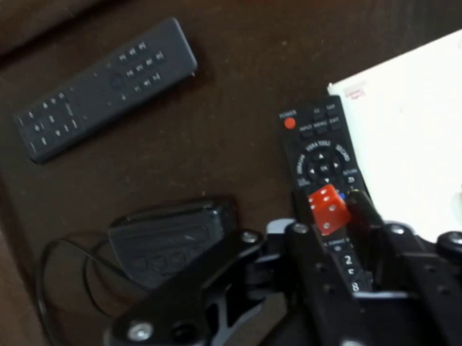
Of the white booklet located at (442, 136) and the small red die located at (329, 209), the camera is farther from the white booklet.
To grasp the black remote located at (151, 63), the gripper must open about 4.7 cm.
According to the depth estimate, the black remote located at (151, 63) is 28.4 cm from the camera.
